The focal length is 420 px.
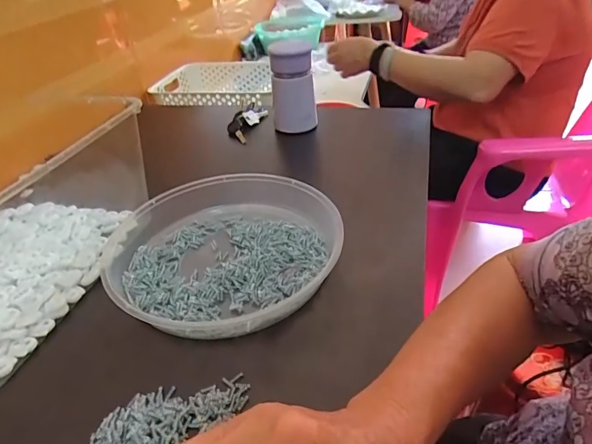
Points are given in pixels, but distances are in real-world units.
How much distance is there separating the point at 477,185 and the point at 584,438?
791mm

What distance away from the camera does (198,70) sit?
3.691 feet

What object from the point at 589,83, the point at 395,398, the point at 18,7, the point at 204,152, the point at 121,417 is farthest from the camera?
the point at 589,83

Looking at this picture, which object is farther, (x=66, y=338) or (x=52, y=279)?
(x=52, y=279)

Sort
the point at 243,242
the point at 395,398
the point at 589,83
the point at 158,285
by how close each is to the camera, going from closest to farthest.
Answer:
the point at 395,398 < the point at 158,285 < the point at 243,242 < the point at 589,83

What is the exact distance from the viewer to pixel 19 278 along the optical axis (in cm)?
43.4

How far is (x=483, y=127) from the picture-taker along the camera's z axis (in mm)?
990

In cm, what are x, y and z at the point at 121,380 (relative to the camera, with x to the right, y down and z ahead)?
(-14.1, 12.8, 33.9)

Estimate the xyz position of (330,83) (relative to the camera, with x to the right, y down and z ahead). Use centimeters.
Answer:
(9.7, -39.6, 119.4)

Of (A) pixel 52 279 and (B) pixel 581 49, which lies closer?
(A) pixel 52 279

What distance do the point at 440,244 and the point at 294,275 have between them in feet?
2.600

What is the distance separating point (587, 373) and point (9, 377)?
0.431 meters

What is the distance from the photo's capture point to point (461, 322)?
287 millimetres

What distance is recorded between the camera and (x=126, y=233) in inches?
19.63

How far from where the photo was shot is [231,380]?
0.328 metres

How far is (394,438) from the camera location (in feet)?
0.663

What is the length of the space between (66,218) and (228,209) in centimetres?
20.6

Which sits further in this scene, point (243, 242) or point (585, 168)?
point (585, 168)

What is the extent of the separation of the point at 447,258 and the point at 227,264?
2.725ft

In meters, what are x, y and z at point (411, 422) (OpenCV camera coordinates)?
(0.059, 0.103, 0.216)

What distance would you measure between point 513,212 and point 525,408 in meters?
0.734

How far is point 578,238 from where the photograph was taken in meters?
0.271

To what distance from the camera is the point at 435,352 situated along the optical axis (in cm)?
26.4
